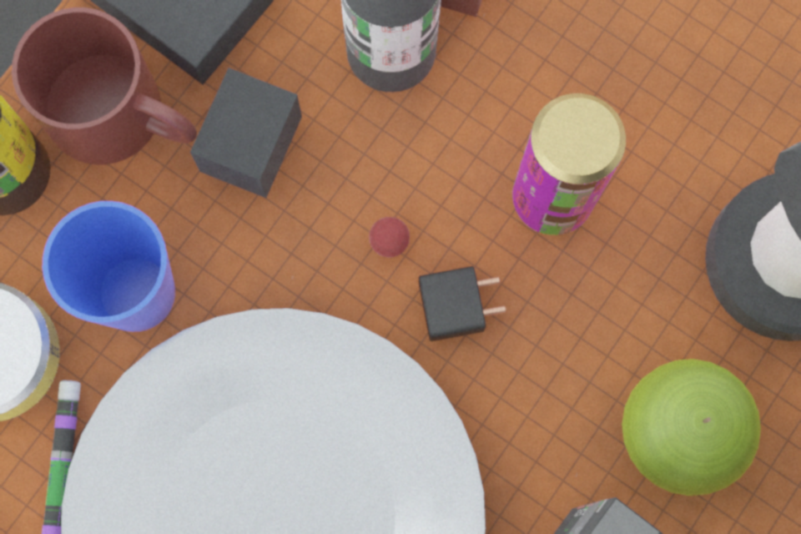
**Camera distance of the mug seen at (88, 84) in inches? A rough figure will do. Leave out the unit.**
36

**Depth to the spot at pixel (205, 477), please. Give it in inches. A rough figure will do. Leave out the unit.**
34

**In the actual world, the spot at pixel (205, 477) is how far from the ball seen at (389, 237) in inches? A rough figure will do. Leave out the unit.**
7

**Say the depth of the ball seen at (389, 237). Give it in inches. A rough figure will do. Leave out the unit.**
34

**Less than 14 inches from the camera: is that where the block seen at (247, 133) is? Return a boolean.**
false

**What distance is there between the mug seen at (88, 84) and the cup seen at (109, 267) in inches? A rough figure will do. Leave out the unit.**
5

